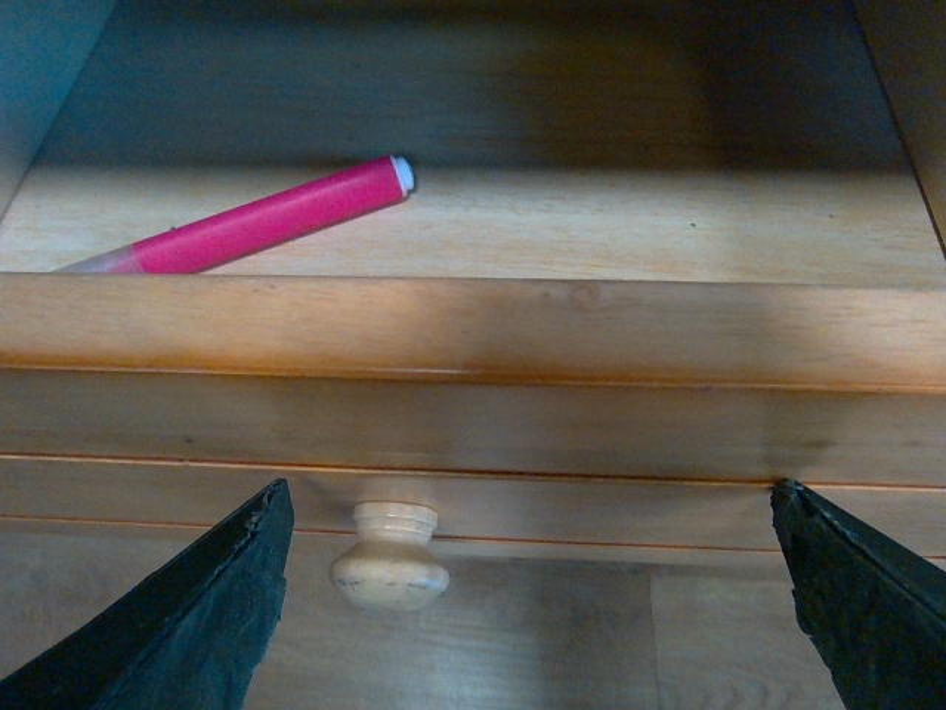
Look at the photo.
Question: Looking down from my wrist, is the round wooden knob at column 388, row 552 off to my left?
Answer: Yes

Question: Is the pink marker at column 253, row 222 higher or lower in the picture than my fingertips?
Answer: The pink marker at column 253, row 222 is higher in the picture.

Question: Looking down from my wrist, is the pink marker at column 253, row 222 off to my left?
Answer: Yes

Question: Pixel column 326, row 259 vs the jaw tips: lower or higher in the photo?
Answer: In the photo, pixel column 326, row 259 appears higher than the jaw tips.

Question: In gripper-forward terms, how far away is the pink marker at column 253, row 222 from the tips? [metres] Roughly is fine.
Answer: Still 0.10 metres.

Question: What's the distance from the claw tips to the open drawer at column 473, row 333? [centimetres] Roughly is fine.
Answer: The fingertips are 4 centimetres from the open drawer at column 473, row 333.

